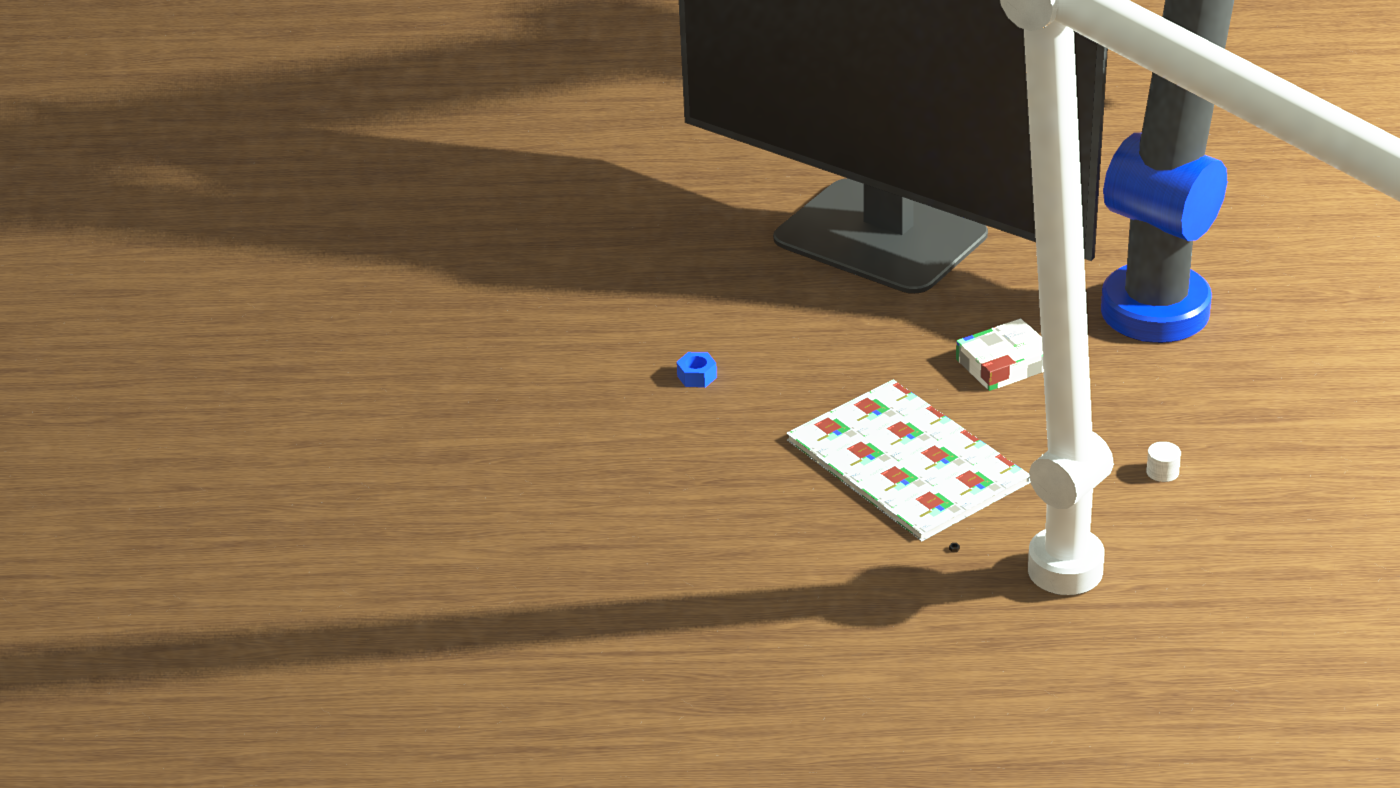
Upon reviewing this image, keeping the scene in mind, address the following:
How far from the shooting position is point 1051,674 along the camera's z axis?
2.499 m

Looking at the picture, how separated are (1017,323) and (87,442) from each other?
3.420 ft

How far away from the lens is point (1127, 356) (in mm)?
2911

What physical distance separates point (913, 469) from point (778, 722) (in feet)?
1.304

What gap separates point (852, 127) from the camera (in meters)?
3.054

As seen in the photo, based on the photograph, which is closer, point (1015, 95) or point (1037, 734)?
point (1037, 734)

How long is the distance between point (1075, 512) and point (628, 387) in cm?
58.6

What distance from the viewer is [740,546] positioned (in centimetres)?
267.1

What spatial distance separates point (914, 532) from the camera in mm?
2674

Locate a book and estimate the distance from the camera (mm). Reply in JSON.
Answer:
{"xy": [908, 459], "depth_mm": 2760}

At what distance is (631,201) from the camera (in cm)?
321.2

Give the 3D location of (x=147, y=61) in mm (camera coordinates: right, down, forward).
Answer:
(-755, -454, 3546)

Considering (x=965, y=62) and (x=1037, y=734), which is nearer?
(x=1037, y=734)

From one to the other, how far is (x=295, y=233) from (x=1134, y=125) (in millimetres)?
1068

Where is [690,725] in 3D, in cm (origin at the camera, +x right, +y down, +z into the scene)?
(-0.9, 31.4, 246.2)

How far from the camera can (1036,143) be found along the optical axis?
2.332 m

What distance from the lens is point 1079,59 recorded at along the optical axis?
2803 mm

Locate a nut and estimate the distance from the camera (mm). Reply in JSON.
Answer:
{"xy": [696, 369], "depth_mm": 2888}

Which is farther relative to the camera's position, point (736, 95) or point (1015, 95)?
point (736, 95)
